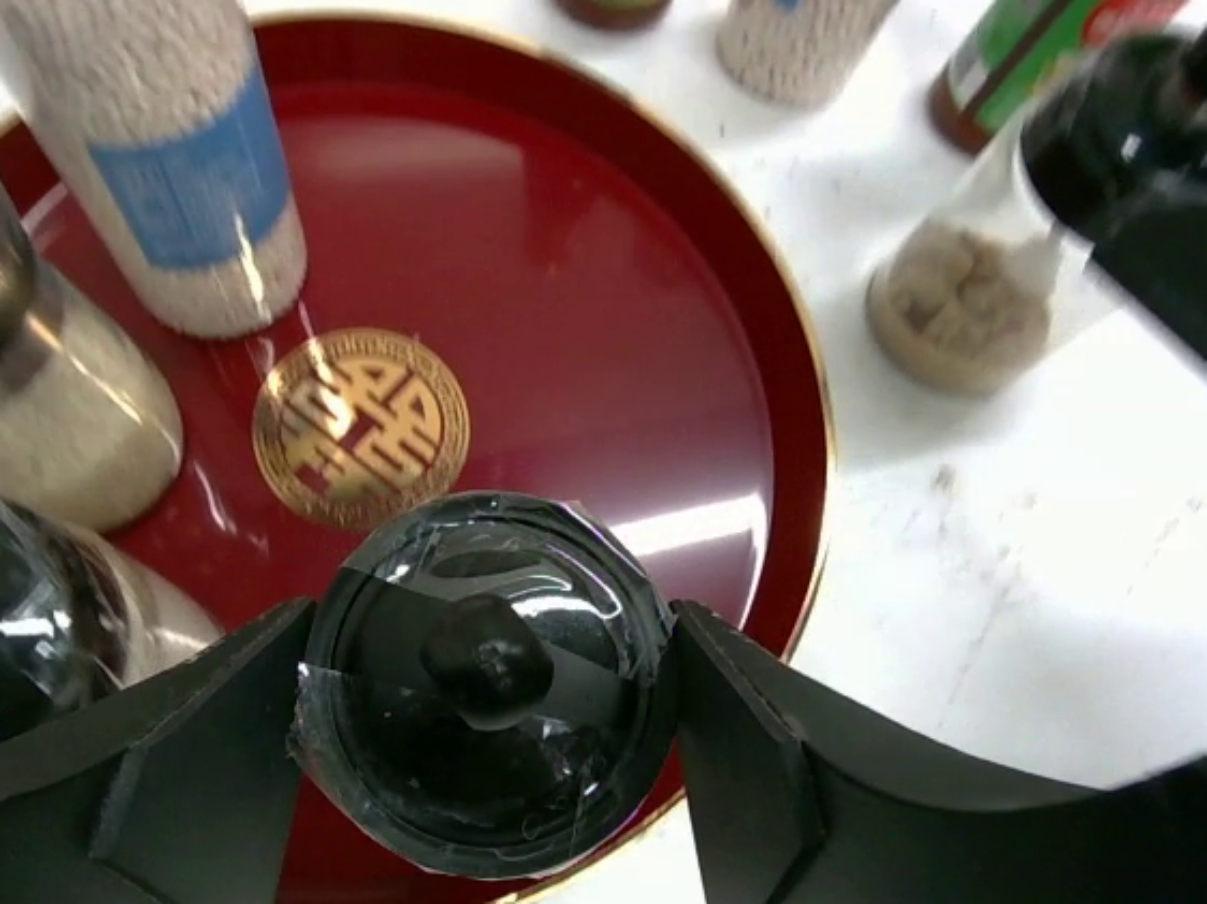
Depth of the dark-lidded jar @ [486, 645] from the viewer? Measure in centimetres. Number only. 11.7
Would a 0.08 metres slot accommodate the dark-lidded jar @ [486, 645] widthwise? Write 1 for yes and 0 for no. 1
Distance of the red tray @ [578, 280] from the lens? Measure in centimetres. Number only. 29.9
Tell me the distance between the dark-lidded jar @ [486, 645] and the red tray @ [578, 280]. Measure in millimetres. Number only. 211
